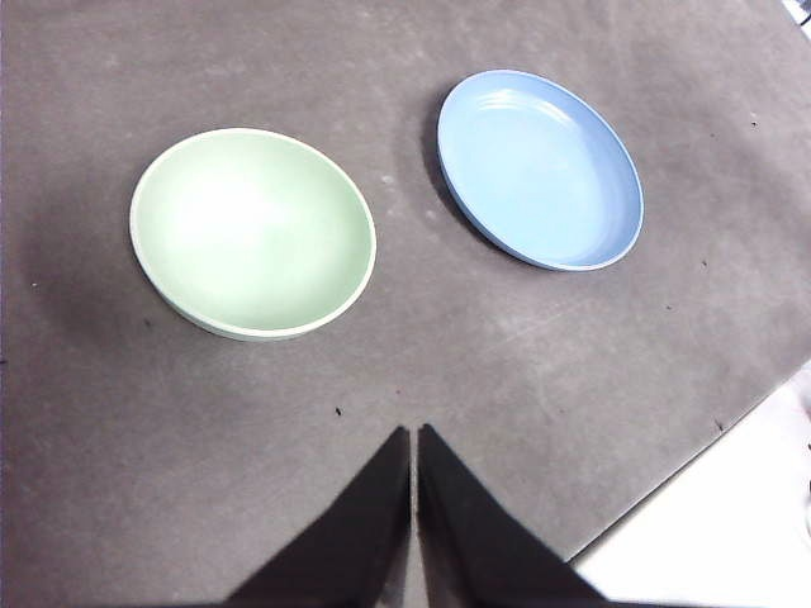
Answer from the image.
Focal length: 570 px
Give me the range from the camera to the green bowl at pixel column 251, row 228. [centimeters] 38.1 cm
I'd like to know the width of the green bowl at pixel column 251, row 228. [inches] 5.3 in
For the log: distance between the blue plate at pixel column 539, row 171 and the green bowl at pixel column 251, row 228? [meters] 0.267 m
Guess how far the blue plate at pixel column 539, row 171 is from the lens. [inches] 20.4 in
